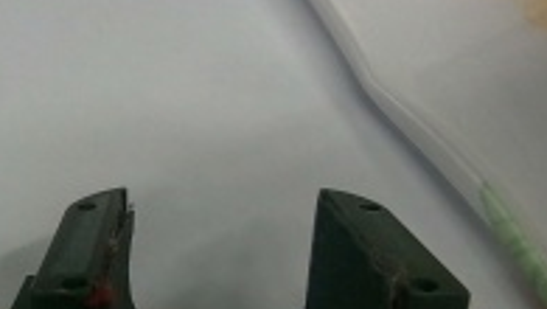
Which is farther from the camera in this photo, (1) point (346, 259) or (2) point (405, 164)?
(2) point (405, 164)

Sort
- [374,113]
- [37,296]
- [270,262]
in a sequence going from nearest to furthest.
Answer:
[37,296] < [270,262] < [374,113]

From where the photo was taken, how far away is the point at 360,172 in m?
0.14

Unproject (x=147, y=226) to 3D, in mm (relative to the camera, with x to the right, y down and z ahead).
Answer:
(-27, 15, 128)

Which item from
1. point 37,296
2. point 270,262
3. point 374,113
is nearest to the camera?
point 37,296

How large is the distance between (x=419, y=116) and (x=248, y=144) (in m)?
0.04

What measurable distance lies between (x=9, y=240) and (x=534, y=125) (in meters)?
0.12

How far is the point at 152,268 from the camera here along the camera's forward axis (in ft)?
0.40

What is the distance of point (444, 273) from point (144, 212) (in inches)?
2.81

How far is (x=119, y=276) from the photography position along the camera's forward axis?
0.09 m

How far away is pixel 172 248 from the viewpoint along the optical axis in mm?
126

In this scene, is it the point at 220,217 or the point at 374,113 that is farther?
the point at 374,113

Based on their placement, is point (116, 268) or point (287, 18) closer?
point (116, 268)

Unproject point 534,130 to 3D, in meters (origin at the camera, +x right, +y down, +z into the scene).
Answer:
(0.061, -0.005, 0.159)

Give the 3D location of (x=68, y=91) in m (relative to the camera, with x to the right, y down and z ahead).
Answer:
(-0.048, -0.015, 0.140)

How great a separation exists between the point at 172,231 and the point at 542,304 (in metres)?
0.08

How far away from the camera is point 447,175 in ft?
0.49

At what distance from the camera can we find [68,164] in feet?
0.43

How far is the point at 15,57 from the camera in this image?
0.14 meters

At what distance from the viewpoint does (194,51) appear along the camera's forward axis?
152mm

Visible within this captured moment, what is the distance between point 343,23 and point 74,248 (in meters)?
0.11

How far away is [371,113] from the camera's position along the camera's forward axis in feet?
0.50

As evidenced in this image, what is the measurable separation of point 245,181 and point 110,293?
0.06 metres
